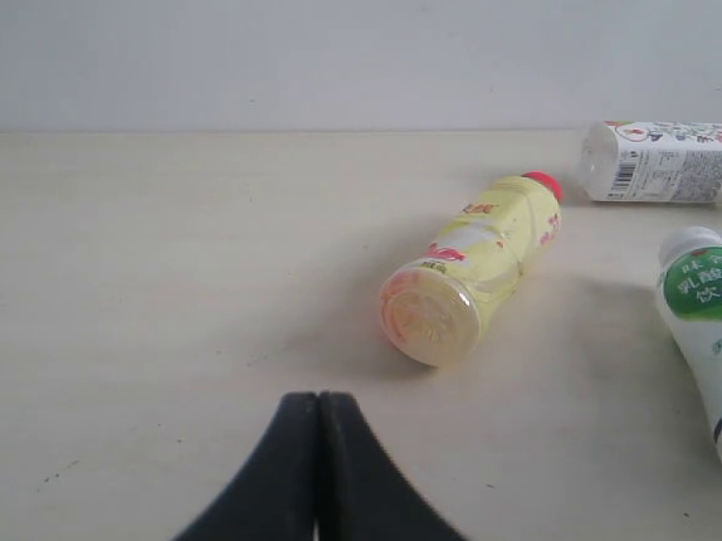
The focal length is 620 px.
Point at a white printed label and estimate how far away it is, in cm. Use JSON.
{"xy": [654, 161], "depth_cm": 51.8}
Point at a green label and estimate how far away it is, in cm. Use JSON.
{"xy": [697, 313], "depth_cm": 33.9}
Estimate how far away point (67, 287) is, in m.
0.430
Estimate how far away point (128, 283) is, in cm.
43.6
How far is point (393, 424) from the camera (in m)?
0.335
